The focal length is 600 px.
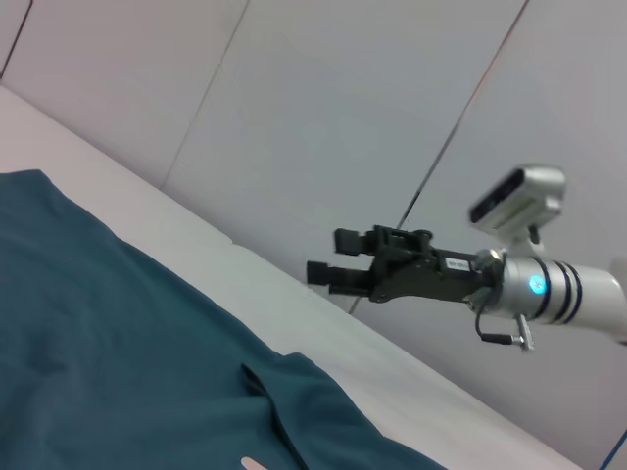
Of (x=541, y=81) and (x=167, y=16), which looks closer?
(x=541, y=81)

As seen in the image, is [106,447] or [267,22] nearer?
[106,447]

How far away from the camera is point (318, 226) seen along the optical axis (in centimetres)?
91.8

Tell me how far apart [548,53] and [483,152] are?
5.92 inches

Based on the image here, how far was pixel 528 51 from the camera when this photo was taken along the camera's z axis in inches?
31.78

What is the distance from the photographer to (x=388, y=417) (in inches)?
23.40

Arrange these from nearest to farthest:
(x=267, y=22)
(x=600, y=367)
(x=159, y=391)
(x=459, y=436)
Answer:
(x=159, y=391) < (x=459, y=436) < (x=600, y=367) < (x=267, y=22)

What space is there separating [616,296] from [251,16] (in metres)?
0.685

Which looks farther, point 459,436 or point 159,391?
point 459,436

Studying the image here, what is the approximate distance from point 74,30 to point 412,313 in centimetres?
76.3

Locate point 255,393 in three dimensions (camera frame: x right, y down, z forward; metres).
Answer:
(-0.042, 0.124, 0.478)

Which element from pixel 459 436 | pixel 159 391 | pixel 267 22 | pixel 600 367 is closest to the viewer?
pixel 159 391

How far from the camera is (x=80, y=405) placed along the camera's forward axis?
0.361 m

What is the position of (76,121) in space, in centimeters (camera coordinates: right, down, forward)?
(-41.0, -20.9, 107.1)

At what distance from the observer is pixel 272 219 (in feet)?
3.100

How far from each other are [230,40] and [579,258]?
616 millimetres

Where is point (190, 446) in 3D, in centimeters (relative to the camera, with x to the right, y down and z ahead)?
(-7.3, 13.1, 37.7)

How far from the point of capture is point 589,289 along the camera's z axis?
519 millimetres

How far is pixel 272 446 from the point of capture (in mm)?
419

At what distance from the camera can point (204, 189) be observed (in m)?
0.988

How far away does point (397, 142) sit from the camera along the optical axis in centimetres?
87.2

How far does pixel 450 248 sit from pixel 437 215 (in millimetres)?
49

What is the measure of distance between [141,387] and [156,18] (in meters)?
0.774
